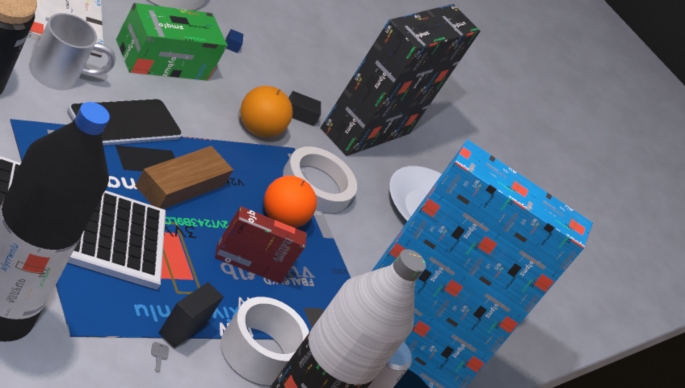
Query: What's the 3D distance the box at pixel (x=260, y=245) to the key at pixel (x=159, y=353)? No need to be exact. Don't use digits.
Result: Twenty-one centimetres.
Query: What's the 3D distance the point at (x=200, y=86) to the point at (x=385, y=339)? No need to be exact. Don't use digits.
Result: Sixty-eight centimetres.
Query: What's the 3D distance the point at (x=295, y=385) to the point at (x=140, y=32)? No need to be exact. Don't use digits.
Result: Sixty-three centimetres.
